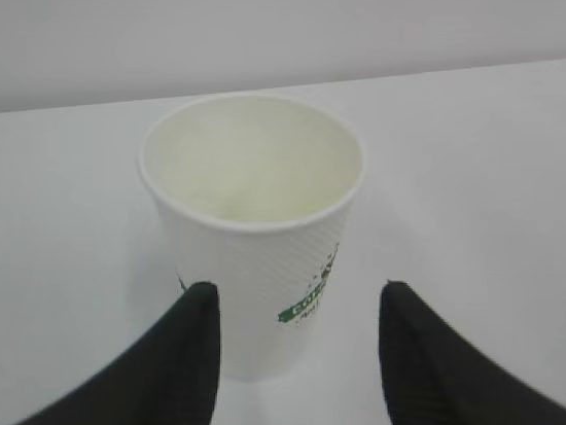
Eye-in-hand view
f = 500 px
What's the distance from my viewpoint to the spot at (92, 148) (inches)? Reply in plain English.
14.9 inches, roughly.
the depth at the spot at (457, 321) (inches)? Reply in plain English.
About 10.6 inches from the camera.
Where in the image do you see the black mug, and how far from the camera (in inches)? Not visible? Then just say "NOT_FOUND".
NOT_FOUND
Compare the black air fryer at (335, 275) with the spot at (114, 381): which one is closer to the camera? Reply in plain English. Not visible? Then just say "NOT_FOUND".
NOT_FOUND
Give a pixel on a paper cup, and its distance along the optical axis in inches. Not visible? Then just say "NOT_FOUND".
(251, 226), 6.1 inches
